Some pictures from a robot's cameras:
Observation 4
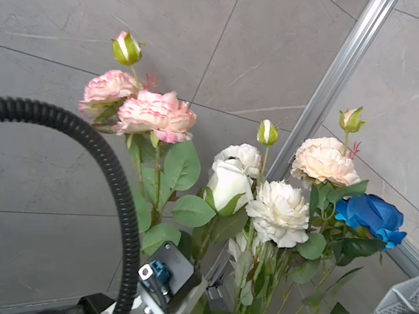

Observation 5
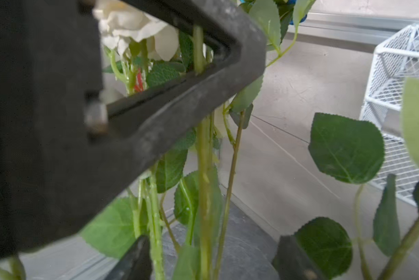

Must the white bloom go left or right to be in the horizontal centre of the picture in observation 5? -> right
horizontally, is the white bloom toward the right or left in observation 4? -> right
